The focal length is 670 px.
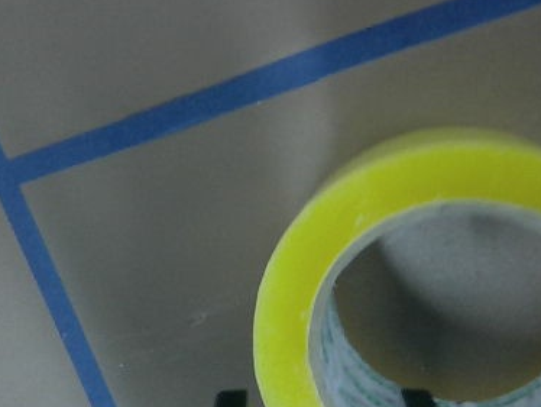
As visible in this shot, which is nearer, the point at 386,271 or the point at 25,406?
the point at 386,271

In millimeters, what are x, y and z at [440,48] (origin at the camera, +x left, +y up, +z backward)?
(-52, 47, -201)

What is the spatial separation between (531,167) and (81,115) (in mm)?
149

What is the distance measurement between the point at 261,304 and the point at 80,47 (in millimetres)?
111

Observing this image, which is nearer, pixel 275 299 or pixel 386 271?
pixel 275 299

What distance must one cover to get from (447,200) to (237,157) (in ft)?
0.268

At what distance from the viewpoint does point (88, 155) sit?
23.6 cm

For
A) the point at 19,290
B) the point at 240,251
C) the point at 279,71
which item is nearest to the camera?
the point at 279,71

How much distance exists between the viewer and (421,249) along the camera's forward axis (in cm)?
22.1

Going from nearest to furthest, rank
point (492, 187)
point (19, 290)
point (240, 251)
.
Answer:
point (492, 187) → point (240, 251) → point (19, 290)

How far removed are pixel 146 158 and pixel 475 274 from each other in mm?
117

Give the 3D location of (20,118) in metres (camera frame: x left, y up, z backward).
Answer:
(0.089, 0.030, -0.238)

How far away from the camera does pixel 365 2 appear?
202 millimetres

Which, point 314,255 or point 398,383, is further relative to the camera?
point 398,383

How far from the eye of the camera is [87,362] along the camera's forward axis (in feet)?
0.857

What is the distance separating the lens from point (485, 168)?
16.2cm

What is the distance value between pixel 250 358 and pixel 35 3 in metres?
0.145

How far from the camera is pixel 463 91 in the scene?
0.204 metres

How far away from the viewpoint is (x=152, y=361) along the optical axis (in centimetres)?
25.5

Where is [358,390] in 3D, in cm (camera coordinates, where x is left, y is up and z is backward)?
(-2.7, -5.8, -21.0)

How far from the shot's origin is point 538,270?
214 mm

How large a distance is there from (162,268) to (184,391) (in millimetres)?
50

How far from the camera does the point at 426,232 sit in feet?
0.717
